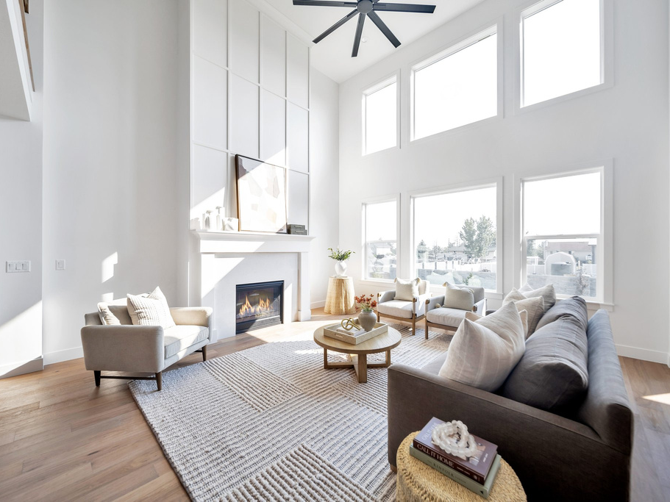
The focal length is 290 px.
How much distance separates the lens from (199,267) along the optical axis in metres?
3.72

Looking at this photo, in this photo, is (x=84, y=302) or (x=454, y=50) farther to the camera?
(x=454, y=50)

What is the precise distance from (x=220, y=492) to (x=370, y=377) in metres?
1.59

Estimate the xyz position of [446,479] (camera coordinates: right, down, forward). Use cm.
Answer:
(40, 82, 105)

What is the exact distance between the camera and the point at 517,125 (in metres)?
4.05

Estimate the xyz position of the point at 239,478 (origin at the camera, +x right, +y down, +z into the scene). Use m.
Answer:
(-0.52, 1.23, 1.57)

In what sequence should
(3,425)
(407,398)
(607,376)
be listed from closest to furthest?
(607,376) → (407,398) → (3,425)

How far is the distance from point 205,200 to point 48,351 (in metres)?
2.31

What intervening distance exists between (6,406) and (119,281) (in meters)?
1.50

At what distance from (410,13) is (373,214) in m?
3.26

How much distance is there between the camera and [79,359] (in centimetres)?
320

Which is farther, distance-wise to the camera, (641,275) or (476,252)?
(476,252)

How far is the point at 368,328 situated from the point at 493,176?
3.08 meters

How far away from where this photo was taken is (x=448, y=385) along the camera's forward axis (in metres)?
1.32

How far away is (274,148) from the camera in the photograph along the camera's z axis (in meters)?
4.68

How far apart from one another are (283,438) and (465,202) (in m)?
4.14

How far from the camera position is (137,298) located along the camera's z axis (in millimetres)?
2720

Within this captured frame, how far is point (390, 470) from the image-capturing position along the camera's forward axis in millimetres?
1595

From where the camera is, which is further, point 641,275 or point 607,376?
point 641,275

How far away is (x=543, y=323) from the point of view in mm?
1995

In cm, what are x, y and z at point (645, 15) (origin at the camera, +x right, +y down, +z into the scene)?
(338, -256, 320)

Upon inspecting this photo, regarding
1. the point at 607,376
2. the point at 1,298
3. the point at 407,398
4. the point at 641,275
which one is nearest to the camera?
the point at 607,376

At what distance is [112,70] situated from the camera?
11.3 feet
